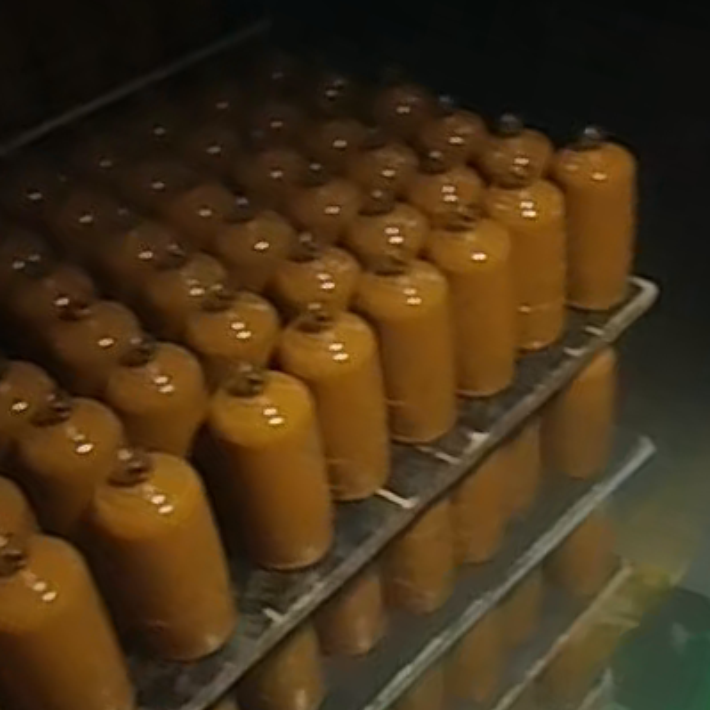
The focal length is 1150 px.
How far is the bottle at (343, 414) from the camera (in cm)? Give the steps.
Edge pixels: (306, 310), (382, 488)
True size ~ 16.6 cm
Size in pixels = sqrt((382 - 306)**2 + (488 - 310)**2) = 194 px
Distance = focal length * true size / size in pixels = 1150 * 16.6 / 194 = 98.4 cm
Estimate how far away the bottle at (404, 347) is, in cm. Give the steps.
Edge pixels: (388, 253), (443, 437)
True size ~ 17.5 cm
Size in pixels = sqrt((443 - 388)**2 + (437 - 253)**2) = 192 px
Distance = focal length * true size / size in pixels = 1150 * 17.5 / 192 = 104.8 cm
